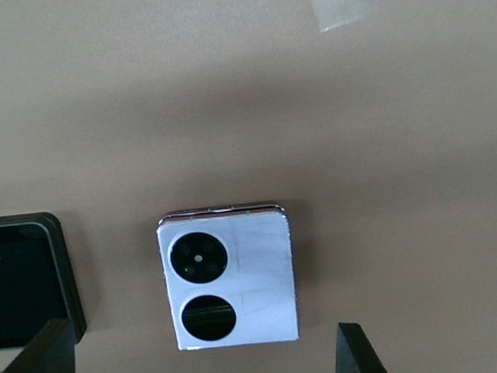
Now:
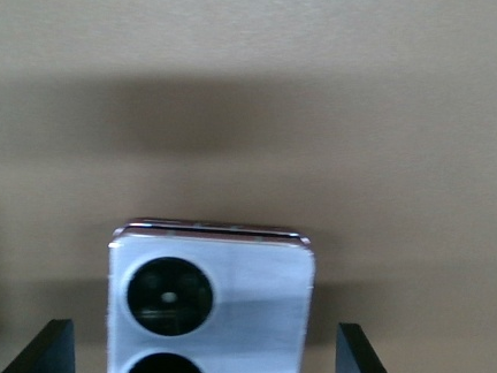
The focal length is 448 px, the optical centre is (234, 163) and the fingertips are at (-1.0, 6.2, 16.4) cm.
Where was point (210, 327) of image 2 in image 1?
[228, 274]
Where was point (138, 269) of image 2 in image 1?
[175, 244]
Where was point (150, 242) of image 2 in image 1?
[179, 225]
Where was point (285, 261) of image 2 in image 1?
[269, 223]
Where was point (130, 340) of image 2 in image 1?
[180, 290]
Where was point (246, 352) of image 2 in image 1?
[256, 287]
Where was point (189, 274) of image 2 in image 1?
[207, 241]
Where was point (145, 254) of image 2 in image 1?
[178, 233]
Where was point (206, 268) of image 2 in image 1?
[217, 236]
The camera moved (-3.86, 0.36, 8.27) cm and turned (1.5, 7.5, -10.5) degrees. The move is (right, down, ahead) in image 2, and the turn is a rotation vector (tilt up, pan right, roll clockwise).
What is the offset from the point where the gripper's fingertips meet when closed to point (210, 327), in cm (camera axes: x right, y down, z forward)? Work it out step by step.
Same point in image 1: (228, 274)
Lens distortion: small
Corrected for the turn = (228, 274) rotated by (-1.5, -7.5, 10.5) degrees = (147, 280)
Parallax in x = 147 - 210 = -63 px
Pixels from centre = 147 - 234 = -87 px
Depth = (focal length * move right - pixels from centre * move ahead) / parallax = (448 * (-3.86) - (-87) * 8.27) / (-63) = (-1729.28 - (-719.49)) / (-63) = -1009.79 / (-63) = 16.0 cm
Right of the camera = (x - centre x) * depth / focal length = (210 - 234) * 16.0 / 448 = -0.9 cm
Down from the camera = (y - centre y) * depth / focal length = (327 - 163) * 16.0 / 448 = 5.9 cm
From the fingertips = (right, down, depth) - fingertips = (-0.9, 5.9, 16.0) - (-1.0, 6.2, 16.4) = (0.1, -0.3, -0.4) cm
Between the fingers? yes
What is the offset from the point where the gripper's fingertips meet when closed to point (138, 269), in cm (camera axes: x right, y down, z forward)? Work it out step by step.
Same point in image 1: (175, 244)
Lens distortion: small
Corrected for the turn = (175, 244) rotated by (-1.5, -7.5, 10.5) degrees = (98, 241)
Parallax in x = 98 - 138 = -40 px
Pixels from centre = 98 - 234 = -136 px
Depth = (focal length * move right - pixels from centre * move ahead) / parallax = (448 * (-3.86) - (-136) * 8.27) / (-40) = (-1729.28 - (-1124.72)) / (-40) = -604.56 / (-40) = 15.1 cm
Right of the camera = (x - centre x) * depth / focal length = (138 - 234) * 15.1 / 448 = -3.2 cm
Down from the camera = (y - centre y) * depth / focal length = (269 - 163) * 15.1 / 448 = 3.6 cm
From the fingertips = (right, down, depth) - fingertips = (-3.2, 3.6, 15.1) - (-1.0, 6.2, 16.4) = (-2.2, -2.6, -1.3) cm
Between the fingers? no
